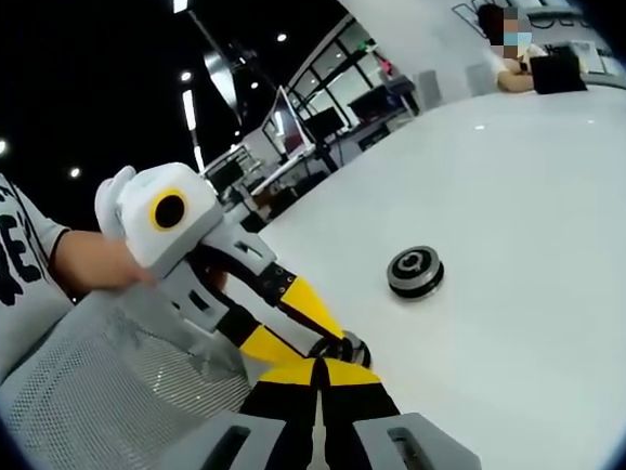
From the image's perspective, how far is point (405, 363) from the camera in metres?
0.114

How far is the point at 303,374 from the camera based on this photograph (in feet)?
0.267

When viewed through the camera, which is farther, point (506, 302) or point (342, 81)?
point (342, 81)

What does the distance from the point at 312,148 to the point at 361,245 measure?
0.533 meters

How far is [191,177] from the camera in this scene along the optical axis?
0.138 metres

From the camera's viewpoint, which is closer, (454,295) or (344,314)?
(454,295)

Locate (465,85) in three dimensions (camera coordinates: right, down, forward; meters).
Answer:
(1.334, -1.366, 1.375)

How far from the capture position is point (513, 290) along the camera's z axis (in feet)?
0.329

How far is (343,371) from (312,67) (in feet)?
14.501

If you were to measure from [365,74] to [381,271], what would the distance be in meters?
3.642

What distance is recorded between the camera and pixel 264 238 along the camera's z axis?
1.858 feet

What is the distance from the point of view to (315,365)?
3.71 inches

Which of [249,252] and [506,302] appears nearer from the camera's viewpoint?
[506,302]

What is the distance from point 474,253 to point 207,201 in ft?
0.680

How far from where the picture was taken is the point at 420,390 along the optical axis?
9.3 centimetres

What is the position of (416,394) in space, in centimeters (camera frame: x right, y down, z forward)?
(5.6, 8.6, 9.3)

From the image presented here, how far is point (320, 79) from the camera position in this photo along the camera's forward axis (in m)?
3.403

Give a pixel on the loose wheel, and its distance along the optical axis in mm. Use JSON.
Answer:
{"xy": [416, 271], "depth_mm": 149}
